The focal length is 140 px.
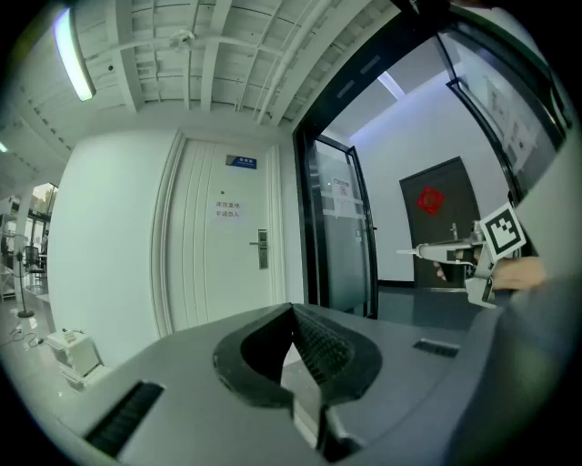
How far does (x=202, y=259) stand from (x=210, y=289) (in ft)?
0.763

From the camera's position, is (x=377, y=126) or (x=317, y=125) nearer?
(x=317, y=125)

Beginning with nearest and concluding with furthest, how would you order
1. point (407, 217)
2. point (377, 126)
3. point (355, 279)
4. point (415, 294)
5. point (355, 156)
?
point (355, 279), point (355, 156), point (415, 294), point (407, 217), point (377, 126)

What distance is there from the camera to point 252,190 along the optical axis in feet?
4.037

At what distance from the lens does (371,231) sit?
156.5 cm

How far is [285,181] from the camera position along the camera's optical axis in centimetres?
141.0

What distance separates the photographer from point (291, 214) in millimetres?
1350

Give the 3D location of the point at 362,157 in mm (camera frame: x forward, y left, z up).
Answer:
(4421, -2588, 2861)

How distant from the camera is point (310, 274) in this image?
1.201 m

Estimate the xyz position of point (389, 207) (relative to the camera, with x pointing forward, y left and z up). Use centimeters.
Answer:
(369.6, -298.6, 81.7)

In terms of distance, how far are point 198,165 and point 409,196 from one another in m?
4.725

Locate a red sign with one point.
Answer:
(430, 198)

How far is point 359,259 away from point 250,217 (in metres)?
1.247

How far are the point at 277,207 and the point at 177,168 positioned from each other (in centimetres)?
98.3

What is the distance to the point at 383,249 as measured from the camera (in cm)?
384.6

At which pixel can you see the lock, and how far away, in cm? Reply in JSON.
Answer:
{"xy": [263, 249], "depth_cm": 115.7}

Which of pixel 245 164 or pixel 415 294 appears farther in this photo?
pixel 415 294

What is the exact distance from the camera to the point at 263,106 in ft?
4.060

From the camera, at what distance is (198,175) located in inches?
39.73
